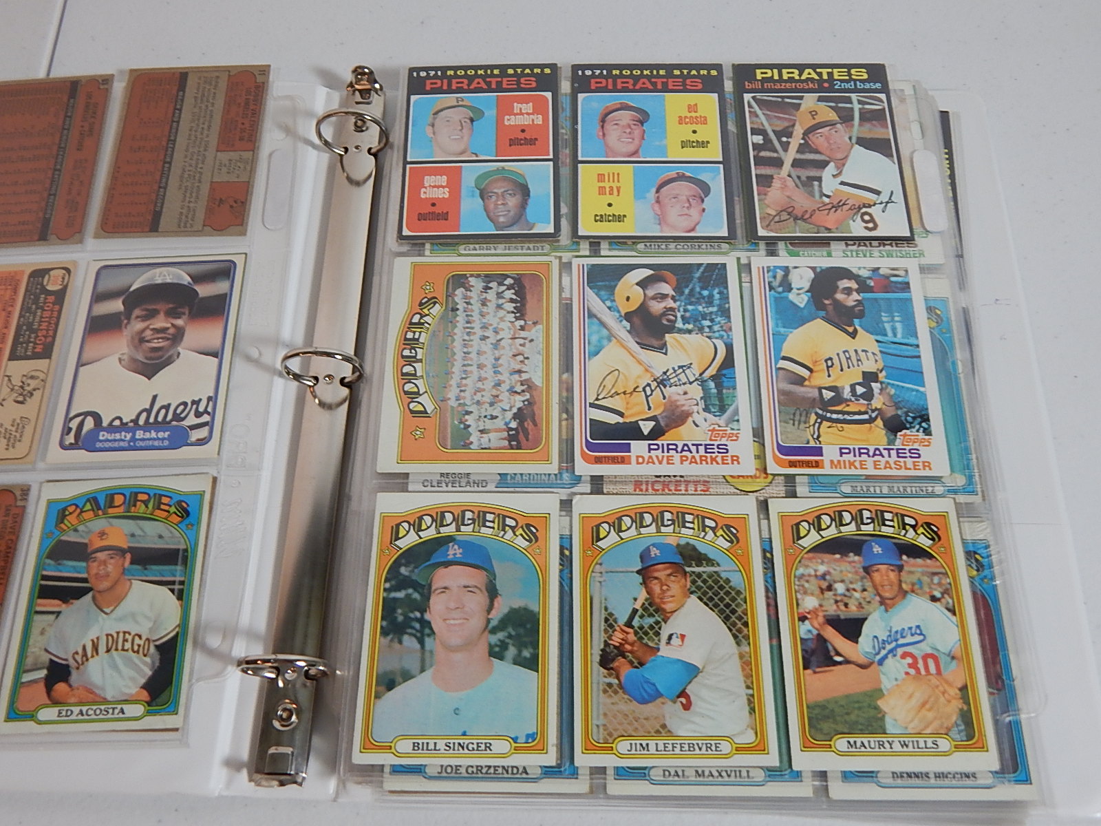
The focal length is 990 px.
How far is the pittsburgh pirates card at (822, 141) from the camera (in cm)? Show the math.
Endpoints: (740, 149), (899, 150)
Real size: about 6.5 cm
Size in the image = sqrt((899 - 740)^2 + (150 - 149)^2) = 159 px
Distance from the camera = focal length * real size / size in the image = 990 * 6.5 / 159 = 40.5 cm
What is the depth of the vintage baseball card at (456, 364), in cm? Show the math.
Endpoints: (467, 257), (467, 472)
Real size: about 8.0 cm
Size in the image = 472 - 257 = 215 px
Distance from the camera = focal length * real size / size in the image = 990 * 8.0 / 215 = 36.8 cm
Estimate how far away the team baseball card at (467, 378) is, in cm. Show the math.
Endpoints: (467, 258), (467, 472)
Real size: about 7.9 cm
Size in the image = 472 - 258 = 214 px
Distance from the camera = focal length * real size / size in the image = 990 * 7.9 / 214 = 36.5 cm
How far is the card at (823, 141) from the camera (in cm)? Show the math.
Endpoints: (740, 151), (899, 151)
Real size: about 6.5 cm
Size in the image = 899 - 740 = 159 px
Distance from the camera = focal length * real size / size in the image = 990 * 6.5 / 159 = 40.5 cm
